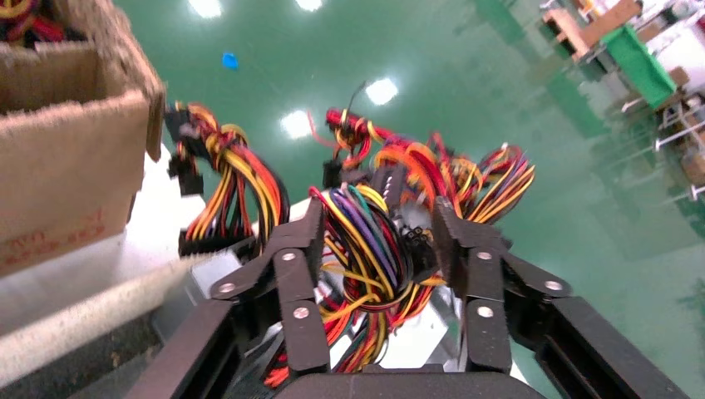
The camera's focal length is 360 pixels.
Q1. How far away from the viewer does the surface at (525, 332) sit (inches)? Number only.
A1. 4.3

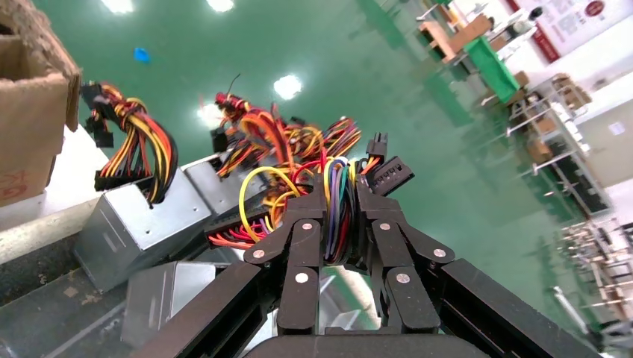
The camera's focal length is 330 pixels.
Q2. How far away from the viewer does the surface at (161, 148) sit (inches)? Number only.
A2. 12.0

